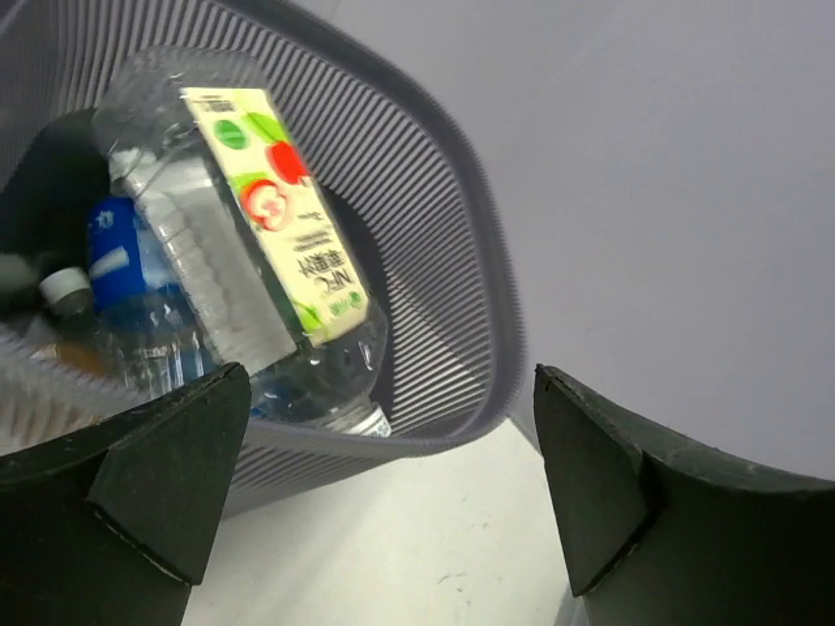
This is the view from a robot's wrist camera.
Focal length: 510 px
Query: How distant is the bottle at [158, 351] from the gripper fingertips (cm)? A rough figure will do.
Result: That's about 18 cm.
